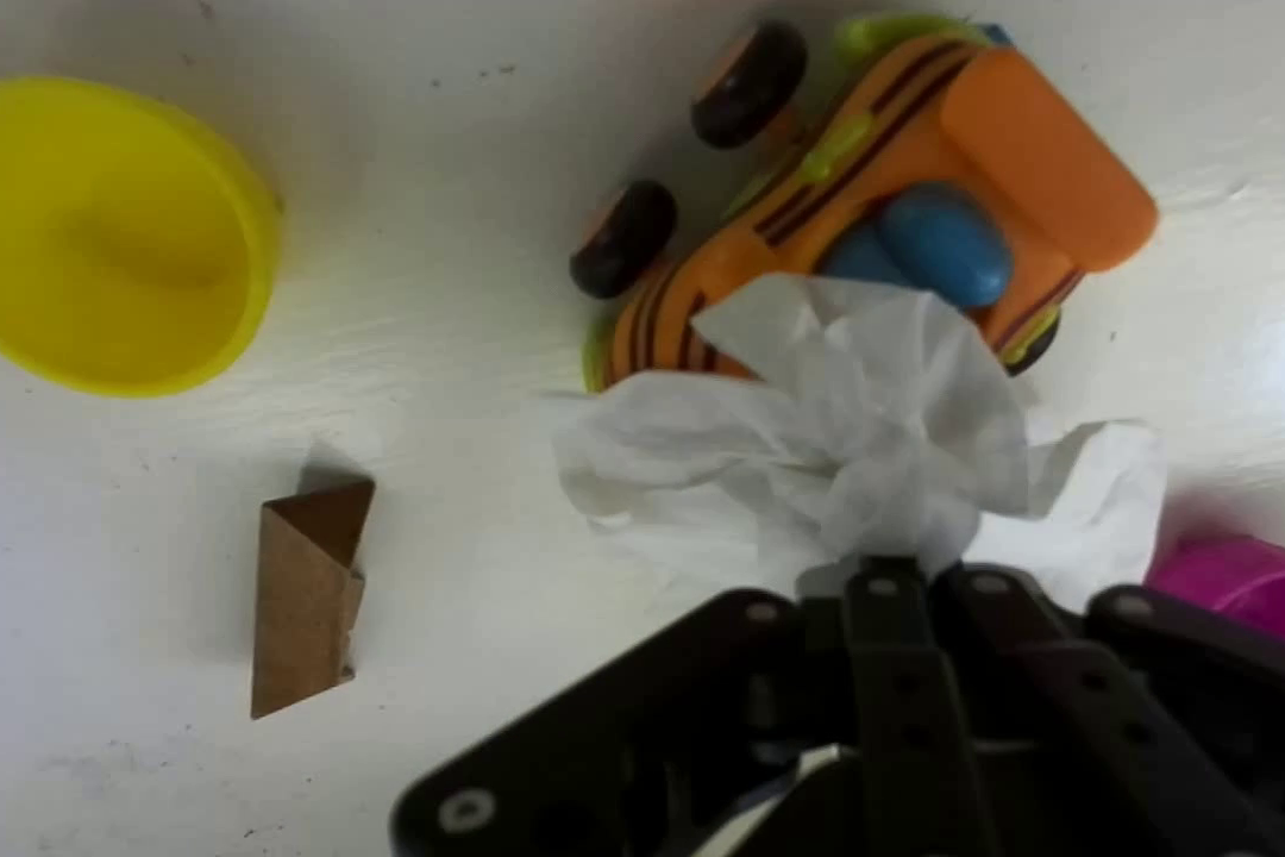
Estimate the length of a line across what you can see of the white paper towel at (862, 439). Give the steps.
Physical size ≈ 4.6 cm
Edge pixels: (851, 554), (878, 285)
Size in pixels = √((878 − 851)² + (554 − 285)²) = 270 px
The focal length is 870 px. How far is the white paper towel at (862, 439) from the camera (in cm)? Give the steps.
Distance = focal length × physical size ÷ size in pixels = 870 × 4.6 ÷ 270 = 14.8 cm
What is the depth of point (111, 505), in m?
0.224
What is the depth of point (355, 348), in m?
0.215
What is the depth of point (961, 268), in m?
0.161
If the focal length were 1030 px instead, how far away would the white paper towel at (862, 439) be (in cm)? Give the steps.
Distance = focal length × physical size ÷ size in pixels = 1030 × 4.6 ÷ 270 = 17.5 cm
